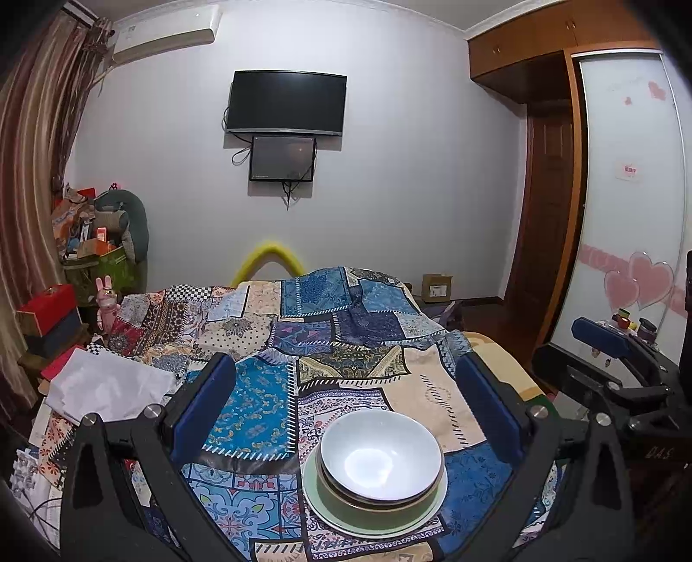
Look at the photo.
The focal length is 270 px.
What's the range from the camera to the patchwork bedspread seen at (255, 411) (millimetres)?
about 417 mm
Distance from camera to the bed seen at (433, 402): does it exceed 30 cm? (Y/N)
Y
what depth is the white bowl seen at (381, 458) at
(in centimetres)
about 29.4 cm
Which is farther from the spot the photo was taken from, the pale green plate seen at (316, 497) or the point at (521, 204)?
the point at (521, 204)
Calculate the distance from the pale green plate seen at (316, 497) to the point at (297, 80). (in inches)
about 73.8 in
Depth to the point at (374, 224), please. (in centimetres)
about 183.1 cm
